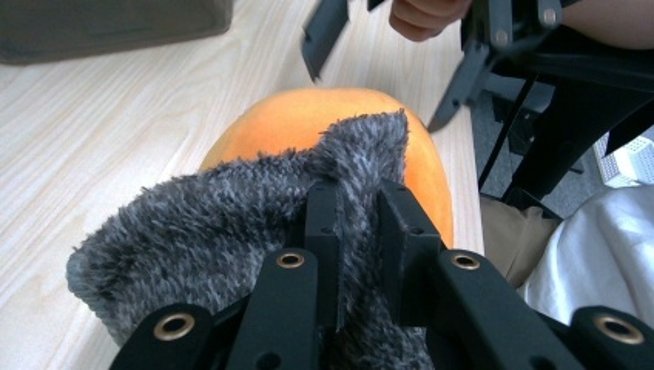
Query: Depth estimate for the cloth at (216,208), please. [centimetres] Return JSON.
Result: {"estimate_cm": 8.9}
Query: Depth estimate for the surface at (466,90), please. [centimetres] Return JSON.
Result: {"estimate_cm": 14.5}
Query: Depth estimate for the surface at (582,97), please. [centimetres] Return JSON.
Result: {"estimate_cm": 40.4}
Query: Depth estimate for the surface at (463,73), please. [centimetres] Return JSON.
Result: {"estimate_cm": 14.3}
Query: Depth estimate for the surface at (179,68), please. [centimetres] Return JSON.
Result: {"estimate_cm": 28.7}
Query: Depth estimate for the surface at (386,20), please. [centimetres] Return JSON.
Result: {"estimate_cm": 39.3}
